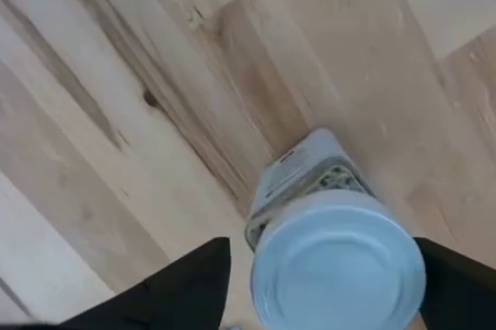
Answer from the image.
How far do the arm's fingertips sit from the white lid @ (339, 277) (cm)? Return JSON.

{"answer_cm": 2.2}

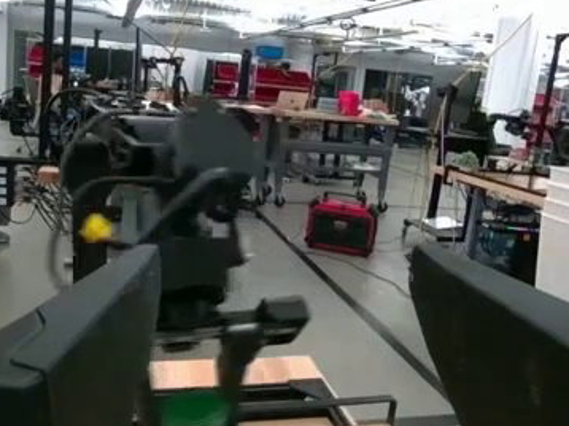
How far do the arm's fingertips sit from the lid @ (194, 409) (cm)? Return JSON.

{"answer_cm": 25.5}

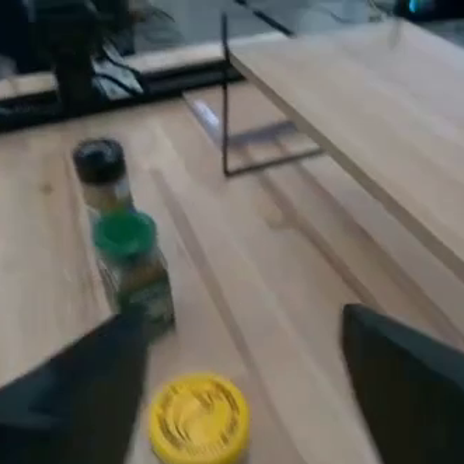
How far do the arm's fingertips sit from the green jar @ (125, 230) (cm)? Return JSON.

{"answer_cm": 21.7}

